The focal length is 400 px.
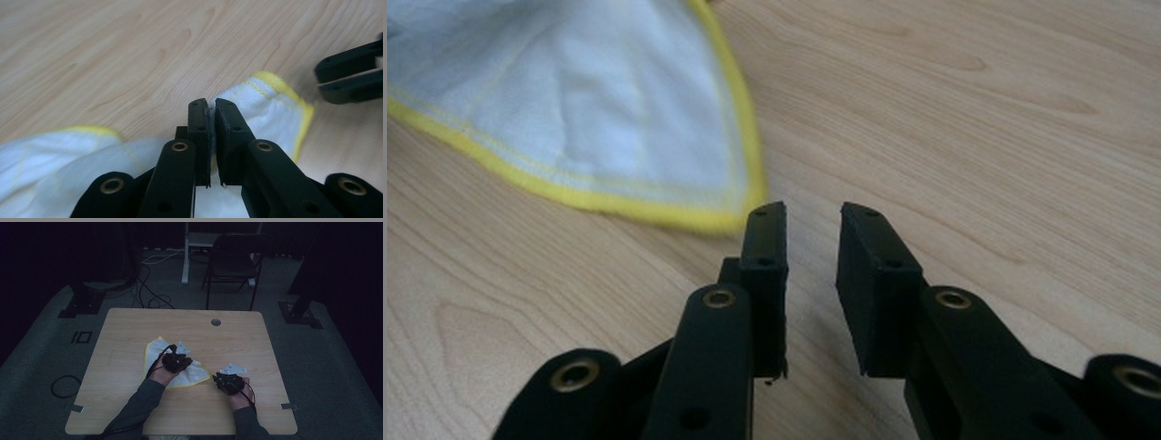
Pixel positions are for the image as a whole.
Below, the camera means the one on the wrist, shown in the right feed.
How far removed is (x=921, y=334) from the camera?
7.0 centimetres

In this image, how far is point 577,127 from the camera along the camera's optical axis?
0.543 ft

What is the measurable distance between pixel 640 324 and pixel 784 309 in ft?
0.224

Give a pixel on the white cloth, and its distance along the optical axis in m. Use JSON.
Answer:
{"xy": [570, 90], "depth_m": 0.175}

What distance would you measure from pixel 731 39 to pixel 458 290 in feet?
0.518

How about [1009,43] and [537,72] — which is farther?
[1009,43]

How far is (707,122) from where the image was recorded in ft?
0.540

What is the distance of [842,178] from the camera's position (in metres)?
0.157

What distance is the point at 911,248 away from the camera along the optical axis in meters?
0.142

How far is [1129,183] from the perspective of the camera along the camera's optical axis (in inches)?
6.19

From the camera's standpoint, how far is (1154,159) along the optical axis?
0.164 m

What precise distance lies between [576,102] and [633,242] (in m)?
0.075

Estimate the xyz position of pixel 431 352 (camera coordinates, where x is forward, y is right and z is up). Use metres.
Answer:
(0.121, -0.105, -0.041)

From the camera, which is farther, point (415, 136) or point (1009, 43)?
point (1009, 43)

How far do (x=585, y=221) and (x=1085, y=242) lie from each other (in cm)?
18.3

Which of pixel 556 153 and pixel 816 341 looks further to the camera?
pixel 556 153

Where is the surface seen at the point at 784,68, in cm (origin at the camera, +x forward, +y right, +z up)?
(19.0, 0.5, 7.2)

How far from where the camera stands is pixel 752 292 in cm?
7.6
